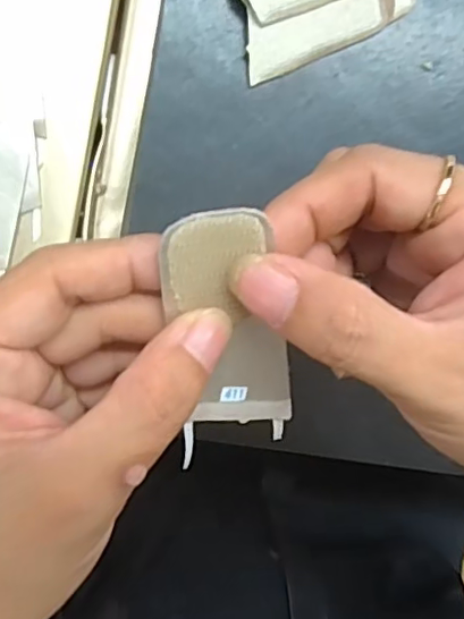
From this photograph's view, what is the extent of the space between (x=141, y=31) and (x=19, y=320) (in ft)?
0.72

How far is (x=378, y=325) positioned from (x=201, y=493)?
272 mm

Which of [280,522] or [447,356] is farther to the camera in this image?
[280,522]

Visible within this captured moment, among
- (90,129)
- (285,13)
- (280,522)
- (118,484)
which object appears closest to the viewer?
(118,484)

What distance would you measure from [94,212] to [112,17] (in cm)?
9.4

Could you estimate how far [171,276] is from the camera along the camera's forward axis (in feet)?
0.53

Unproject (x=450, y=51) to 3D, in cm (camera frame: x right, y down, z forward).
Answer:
(9.9, -11.8, 30.8)

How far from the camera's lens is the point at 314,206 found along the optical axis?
167 mm

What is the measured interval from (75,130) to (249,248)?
0.19 metres

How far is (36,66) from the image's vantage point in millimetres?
303

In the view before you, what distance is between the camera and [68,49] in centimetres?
30.7

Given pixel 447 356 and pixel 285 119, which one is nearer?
pixel 447 356

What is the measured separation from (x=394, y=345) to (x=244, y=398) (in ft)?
0.16

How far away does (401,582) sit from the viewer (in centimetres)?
40.0

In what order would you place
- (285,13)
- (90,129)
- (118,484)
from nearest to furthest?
(118,484) < (285,13) < (90,129)

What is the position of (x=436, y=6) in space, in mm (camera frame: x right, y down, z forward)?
(92, -138, 305)

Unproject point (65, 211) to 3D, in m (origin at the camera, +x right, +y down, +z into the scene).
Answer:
(-0.082, -0.048, 0.315)

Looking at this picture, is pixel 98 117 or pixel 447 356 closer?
pixel 447 356

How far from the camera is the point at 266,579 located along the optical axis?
36.4cm

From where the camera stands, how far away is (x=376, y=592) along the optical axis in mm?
396

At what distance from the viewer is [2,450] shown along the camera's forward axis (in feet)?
0.49

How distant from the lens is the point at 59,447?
15.0 centimetres

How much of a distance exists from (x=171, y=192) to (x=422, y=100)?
0.402 feet
